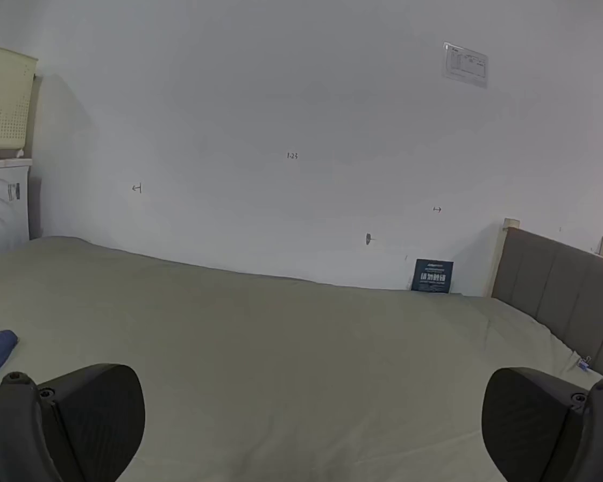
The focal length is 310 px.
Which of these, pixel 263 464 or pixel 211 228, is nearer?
pixel 263 464

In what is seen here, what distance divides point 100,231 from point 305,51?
1.182 metres

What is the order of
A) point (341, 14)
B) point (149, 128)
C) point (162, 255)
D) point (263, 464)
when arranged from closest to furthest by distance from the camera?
point (263, 464)
point (341, 14)
point (149, 128)
point (162, 255)

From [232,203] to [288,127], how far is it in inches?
14.44

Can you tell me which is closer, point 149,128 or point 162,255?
point 149,128

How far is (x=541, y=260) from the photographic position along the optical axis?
33.70 inches

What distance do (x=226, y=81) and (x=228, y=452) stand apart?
1.179 meters

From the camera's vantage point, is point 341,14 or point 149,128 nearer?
point 341,14

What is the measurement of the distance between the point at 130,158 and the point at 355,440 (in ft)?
4.195

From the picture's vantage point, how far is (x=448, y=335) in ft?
2.623

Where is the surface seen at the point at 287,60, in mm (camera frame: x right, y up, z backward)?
(-61, 698, -1050)

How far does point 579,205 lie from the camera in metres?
1.146

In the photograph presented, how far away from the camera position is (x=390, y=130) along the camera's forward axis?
1106mm

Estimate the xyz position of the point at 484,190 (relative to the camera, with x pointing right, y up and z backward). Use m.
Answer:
(0.785, 0.208, -1.148)

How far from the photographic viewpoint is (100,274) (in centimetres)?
90.3

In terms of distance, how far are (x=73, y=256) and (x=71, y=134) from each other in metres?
0.605

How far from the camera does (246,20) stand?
1.010 m

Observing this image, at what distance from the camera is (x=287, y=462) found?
0.380m

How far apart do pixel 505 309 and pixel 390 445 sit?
822 mm

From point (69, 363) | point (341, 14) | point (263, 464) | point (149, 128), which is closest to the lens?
point (263, 464)

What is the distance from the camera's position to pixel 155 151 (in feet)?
3.743

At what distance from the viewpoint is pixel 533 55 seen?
0.987 m

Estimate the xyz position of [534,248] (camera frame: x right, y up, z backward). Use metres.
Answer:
(0.853, -0.042, -0.908)
